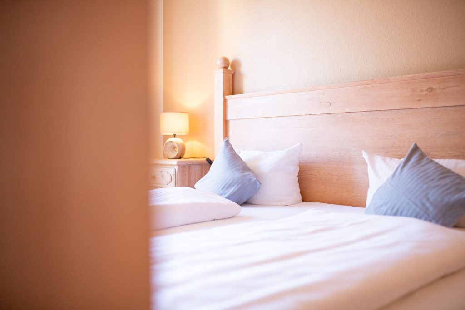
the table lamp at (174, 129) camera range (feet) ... 14
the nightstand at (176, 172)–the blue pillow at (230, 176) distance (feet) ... 2
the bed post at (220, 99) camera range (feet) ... 13
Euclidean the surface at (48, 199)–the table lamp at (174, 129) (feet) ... 9
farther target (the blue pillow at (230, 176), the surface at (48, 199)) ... blue pillow at (230, 176)
